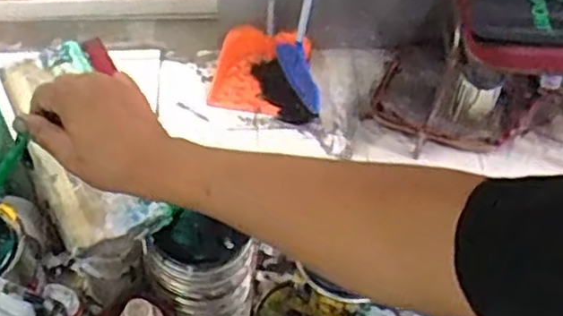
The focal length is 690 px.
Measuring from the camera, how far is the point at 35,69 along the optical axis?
28.43 inches

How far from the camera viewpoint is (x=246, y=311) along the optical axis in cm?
74.1

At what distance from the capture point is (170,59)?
2180 mm

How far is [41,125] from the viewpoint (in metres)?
0.527

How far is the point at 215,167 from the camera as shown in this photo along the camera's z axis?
50.1cm

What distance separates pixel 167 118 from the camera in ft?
6.875

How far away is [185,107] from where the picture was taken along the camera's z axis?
6.787 ft

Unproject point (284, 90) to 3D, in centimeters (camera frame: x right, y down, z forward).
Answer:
(0.5, -19.4, 204.9)

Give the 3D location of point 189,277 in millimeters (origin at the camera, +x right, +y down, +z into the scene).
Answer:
(-85, 110, 627)

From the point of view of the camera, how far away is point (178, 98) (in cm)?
210.5

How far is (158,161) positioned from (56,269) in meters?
0.339

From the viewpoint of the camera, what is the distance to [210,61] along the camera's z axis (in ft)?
7.222

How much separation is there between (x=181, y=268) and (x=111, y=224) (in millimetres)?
78

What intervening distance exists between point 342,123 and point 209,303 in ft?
4.425

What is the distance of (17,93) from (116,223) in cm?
21.8

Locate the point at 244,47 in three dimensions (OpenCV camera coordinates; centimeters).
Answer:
(-11.9, -33.8, 215.5)
